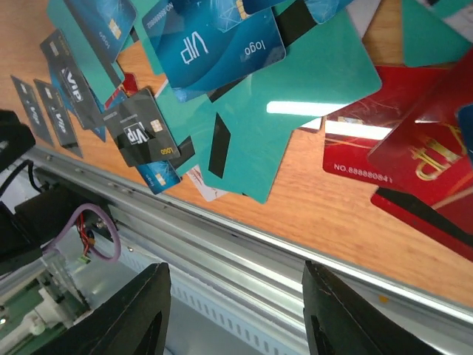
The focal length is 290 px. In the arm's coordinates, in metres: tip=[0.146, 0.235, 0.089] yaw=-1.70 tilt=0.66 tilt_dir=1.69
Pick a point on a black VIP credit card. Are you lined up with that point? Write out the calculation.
Black VIP credit card: pixel (135, 123)
Where the gripper would land, going straight down: (331, 170)
Offset right in the picture ~ -0.159 m
Offset up in the picture ~ -0.017 m (measured in the arm's xy plane; from this camera angle, the point appears above the landing spot)
Picture right, in the arm's axes = (cos(yaw), sin(yaw)) = (cos(-1.70), sin(-1.70)) = (-0.129, -0.992)
Picture up, in the arm's axes = (-sin(yaw), cos(yaw)) = (0.992, -0.129)
Move = offset right * picture right + offset up * picture up = -0.159 * (-0.129, -0.992) + (-0.017) * (0.992, -0.129) = (0.004, 0.160) m
Target = tip + move = (0.146, 0.235) + (0.004, 0.160) = (0.150, 0.395) m
Distance to move = sqrt(0.004**2 + 0.160**2) = 0.160 m
Lined up (within 0.02 m)? 0.160 >= 0.02, so no
